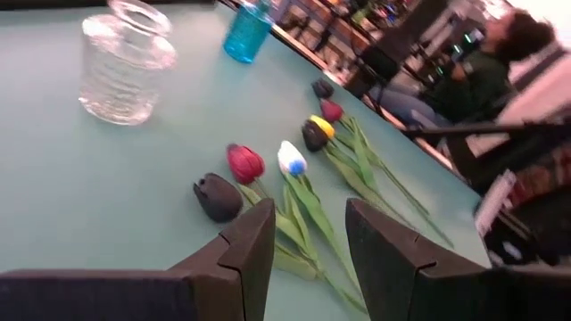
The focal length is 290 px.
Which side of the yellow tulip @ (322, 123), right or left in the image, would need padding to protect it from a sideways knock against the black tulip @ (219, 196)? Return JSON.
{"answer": "left"}
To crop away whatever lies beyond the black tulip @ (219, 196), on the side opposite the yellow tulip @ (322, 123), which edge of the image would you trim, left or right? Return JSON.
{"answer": "left"}
